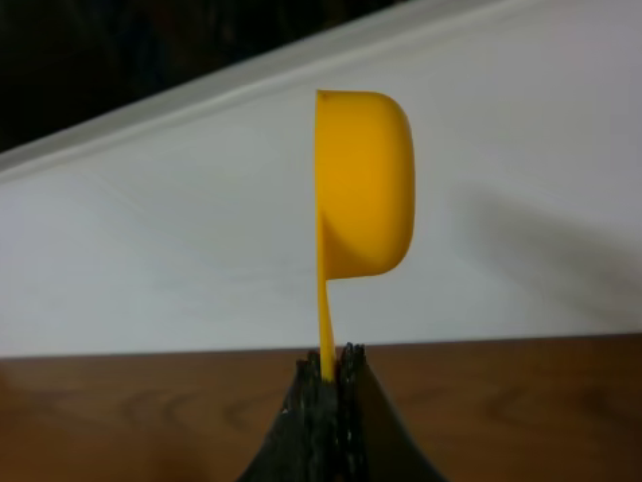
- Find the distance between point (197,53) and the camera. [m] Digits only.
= 1.480
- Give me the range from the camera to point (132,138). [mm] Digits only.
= 475
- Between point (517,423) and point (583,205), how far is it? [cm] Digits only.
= 22.5
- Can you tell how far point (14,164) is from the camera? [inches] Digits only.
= 21.8
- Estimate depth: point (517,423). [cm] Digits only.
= 44.0
